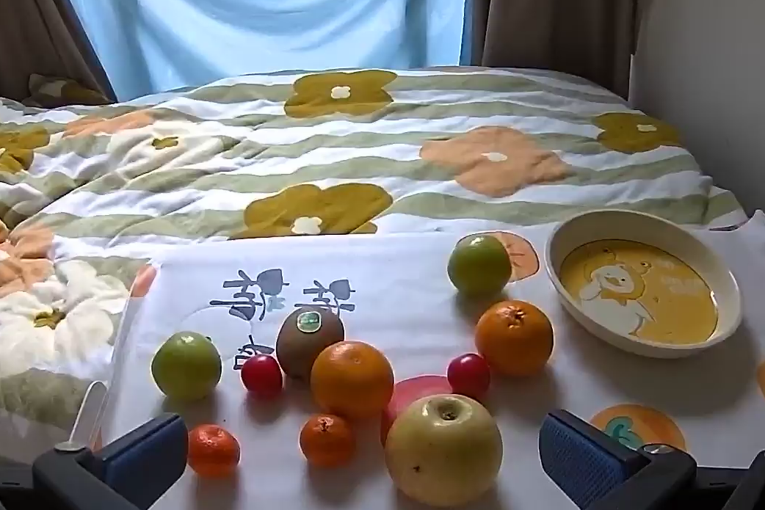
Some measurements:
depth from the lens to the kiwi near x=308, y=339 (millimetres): 408
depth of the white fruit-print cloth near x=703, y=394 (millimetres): 384
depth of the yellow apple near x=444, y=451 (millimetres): 307
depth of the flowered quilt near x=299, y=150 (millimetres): 1116
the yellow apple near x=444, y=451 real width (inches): 3
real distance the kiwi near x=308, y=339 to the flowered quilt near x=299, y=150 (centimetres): 79
